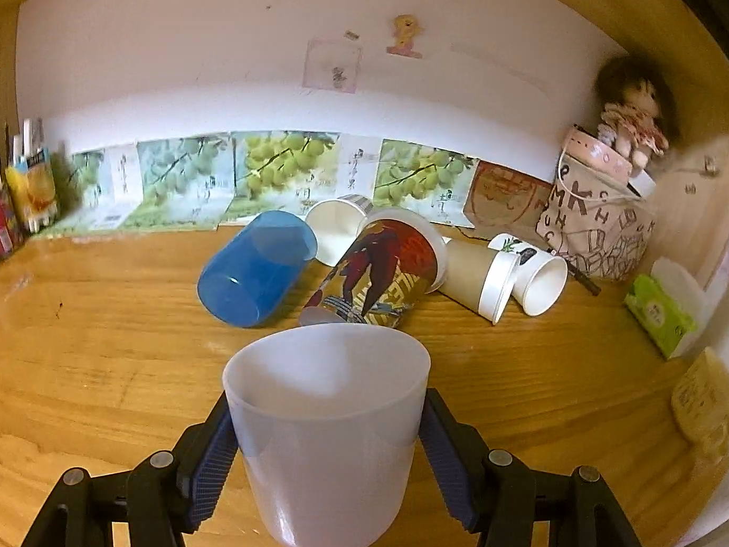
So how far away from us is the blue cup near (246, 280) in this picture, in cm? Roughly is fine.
Roughly 23 cm

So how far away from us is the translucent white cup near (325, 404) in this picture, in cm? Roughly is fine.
Roughly 12 cm

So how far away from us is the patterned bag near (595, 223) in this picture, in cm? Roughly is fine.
Roughly 35 cm

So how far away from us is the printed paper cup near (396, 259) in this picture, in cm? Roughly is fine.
Roughly 23 cm

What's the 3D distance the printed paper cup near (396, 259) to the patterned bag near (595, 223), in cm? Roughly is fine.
Roughly 39 cm

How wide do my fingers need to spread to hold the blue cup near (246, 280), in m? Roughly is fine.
Roughly 0.06 m

